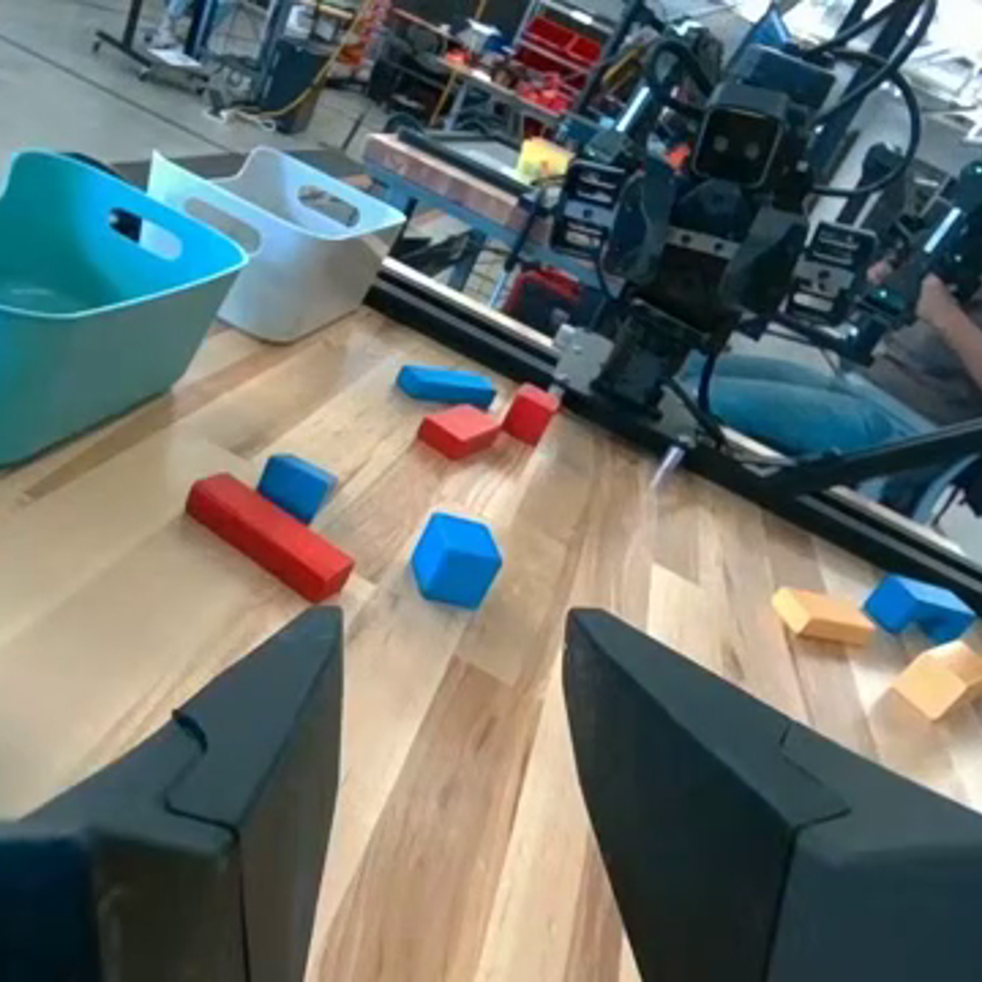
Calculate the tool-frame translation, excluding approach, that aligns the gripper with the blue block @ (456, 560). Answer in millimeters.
right: 20 mm; down: 106 mm
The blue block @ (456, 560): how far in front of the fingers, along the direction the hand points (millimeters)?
approx. 269 mm
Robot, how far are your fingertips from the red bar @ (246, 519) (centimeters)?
approx. 27.7 cm
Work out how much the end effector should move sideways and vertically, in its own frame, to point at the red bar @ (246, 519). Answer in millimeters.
left: 71 mm; down: 81 mm
